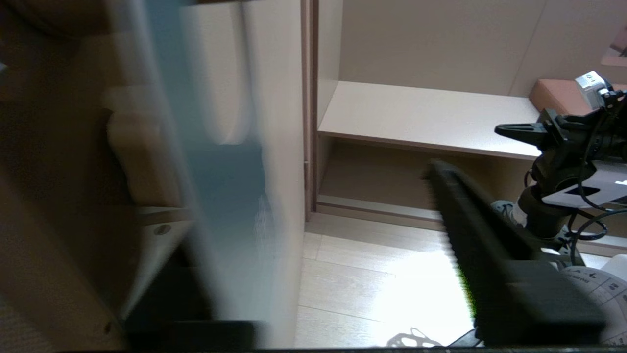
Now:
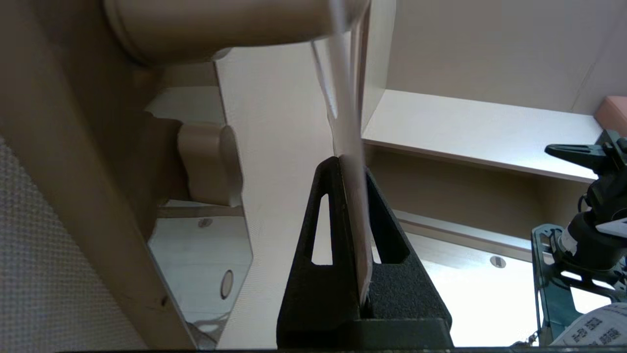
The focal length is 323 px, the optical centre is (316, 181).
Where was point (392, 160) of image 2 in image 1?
[350, 150]
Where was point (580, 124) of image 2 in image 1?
[518, 106]
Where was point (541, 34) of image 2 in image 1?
[478, 22]
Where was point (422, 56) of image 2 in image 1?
[372, 46]
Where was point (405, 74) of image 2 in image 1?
[356, 65]
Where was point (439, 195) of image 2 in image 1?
[397, 181]
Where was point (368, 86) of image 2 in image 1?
[321, 78]
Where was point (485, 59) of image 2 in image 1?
[430, 47]
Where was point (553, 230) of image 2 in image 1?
[505, 206]
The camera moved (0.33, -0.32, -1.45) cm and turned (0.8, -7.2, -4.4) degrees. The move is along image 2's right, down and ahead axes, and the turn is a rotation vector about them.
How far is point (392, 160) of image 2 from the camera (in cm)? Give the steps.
Match in image 1: (350, 150)
Lens distortion: small
Without the rotation = (350, 150) rotated by (-0.8, 7.2, 4.4) degrees = (394, 158)
Disparity in x = 394 - 392 = 2 px, too small to triangulate
Estimated depth ≈ 161.2 cm
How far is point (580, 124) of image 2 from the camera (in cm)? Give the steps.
Match in image 1: (518, 106)
Lens distortion: small
Without the rotation = (518, 106) rotated by (-0.8, 7.2, 4.4) degrees = (585, 123)
Disparity in x = 585 - 580 = 5 px, too small to triangulate
Estimated depth ≈ 126.8 cm
